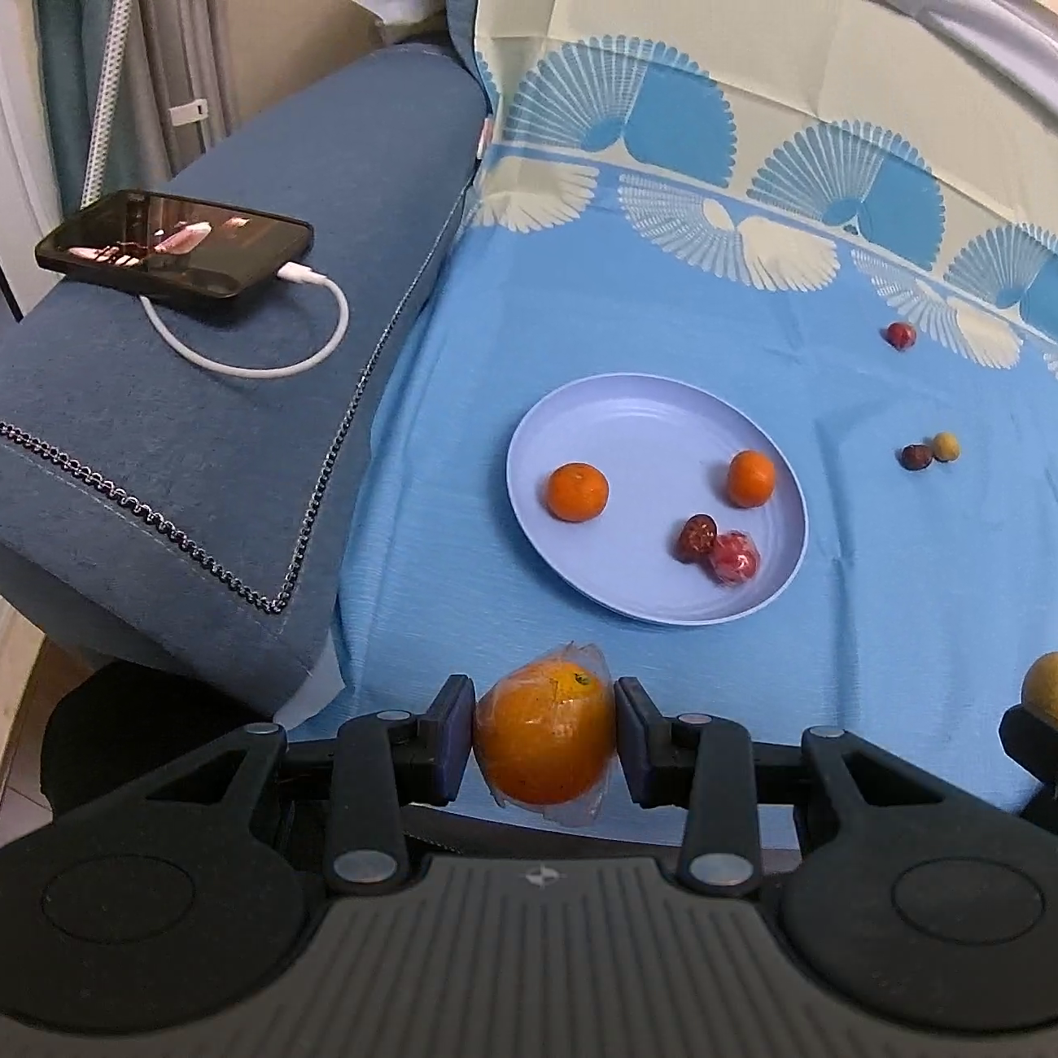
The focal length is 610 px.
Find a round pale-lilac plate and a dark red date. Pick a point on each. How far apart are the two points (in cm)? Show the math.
Round pale-lilac plate: pixel (622, 424), depth ≈ 41.8 cm
Dark red date: pixel (697, 538), depth ≈ 35.8 cm
Difference across the image ≈ 8.9 cm
Depth difference = 41.8 − 35.8 = 6.0 cm
Straight-line distance = √(difference across the image² + depth difference²) = √(8.9² + 6.0²) = 10.7 cm
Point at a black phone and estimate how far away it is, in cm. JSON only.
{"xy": [175, 245], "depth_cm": 23.0}
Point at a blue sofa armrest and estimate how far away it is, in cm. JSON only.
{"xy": [183, 456], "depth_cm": 21.1}
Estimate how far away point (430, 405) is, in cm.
40.5
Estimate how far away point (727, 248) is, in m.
0.589
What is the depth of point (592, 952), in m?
0.048
